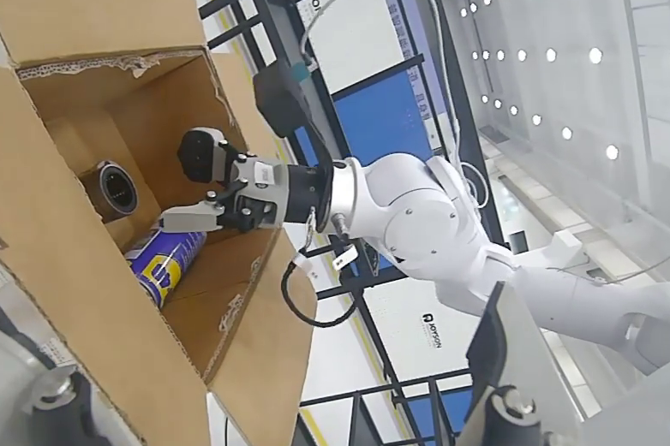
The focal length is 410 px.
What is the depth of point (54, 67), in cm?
24.3
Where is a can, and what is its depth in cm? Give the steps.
Location: (160, 258)
Opposite edges: (141, 242), (184, 272)
Size in the image = √((184 - 141)² + (272 - 242)²) = 52 px
Physical size ≈ 5.6 cm
Distance = focal length · physical size / size in the image = 410 · 5.6 / 52 = 44.2 cm
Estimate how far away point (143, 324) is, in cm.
23.3
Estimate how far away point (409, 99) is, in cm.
294.3
